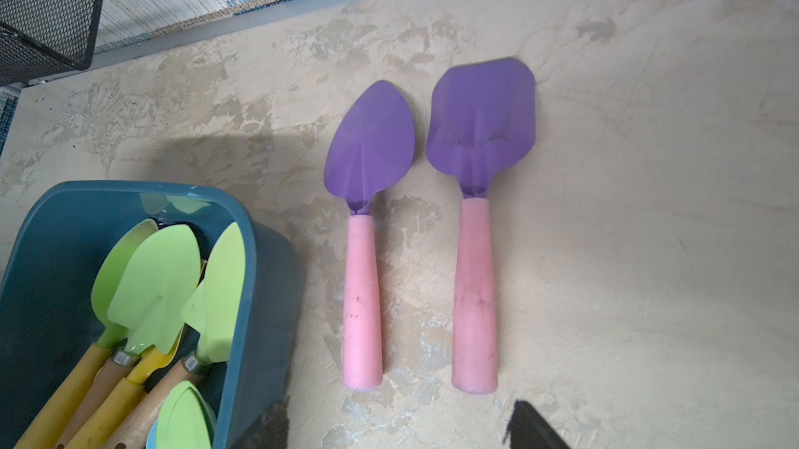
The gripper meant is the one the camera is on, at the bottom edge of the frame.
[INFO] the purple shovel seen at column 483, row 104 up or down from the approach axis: up
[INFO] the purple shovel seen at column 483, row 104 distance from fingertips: 7.1 in
